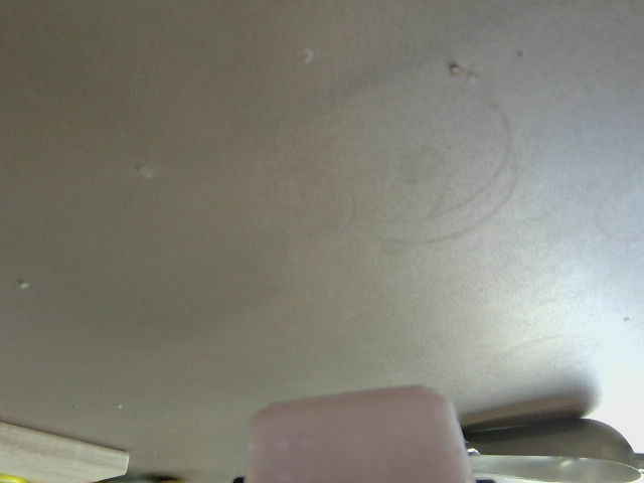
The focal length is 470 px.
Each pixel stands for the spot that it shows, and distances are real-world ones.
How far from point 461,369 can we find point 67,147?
10.07 inches

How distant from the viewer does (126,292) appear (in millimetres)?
193

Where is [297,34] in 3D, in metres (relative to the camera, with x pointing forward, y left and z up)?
(0.111, 0.006, 0.049)

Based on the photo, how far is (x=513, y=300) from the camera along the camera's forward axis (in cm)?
22.9

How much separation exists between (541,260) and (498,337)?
7.7 centimetres

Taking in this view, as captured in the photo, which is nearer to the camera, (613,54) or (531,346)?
(613,54)

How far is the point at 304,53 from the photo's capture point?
0.377 feet

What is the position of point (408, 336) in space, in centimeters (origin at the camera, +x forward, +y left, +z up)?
(25.1, -4.6, -5.2)

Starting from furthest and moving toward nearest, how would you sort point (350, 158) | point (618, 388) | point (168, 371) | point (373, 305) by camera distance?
point (618, 388) → point (168, 371) → point (373, 305) → point (350, 158)

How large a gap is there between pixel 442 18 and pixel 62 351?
0.224 meters

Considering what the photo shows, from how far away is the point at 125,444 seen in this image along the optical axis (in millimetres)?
361

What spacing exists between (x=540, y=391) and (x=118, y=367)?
0.965 ft

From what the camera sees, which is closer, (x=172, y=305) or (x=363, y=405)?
(x=363, y=405)

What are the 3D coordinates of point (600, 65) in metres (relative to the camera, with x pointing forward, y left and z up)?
(0.125, -0.075, 0.047)

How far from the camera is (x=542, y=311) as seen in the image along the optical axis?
241mm

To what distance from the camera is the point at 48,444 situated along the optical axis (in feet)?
1.066

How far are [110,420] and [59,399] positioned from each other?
4.7cm

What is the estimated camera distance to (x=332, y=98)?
126 millimetres

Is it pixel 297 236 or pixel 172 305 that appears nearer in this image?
pixel 297 236

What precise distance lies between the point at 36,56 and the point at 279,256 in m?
0.101

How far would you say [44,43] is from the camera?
107 mm

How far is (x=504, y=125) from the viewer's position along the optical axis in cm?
13.9

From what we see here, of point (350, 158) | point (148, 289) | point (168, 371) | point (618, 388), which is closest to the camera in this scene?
point (350, 158)
